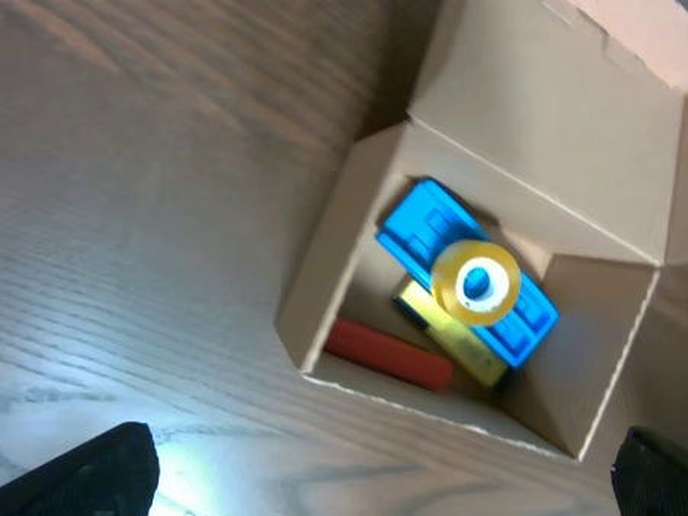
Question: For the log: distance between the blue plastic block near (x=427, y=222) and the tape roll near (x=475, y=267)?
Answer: ~43 millimeters

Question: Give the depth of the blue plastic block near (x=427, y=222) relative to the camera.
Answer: ~327 millimeters

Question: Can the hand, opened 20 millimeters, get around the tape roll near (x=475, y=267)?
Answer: no

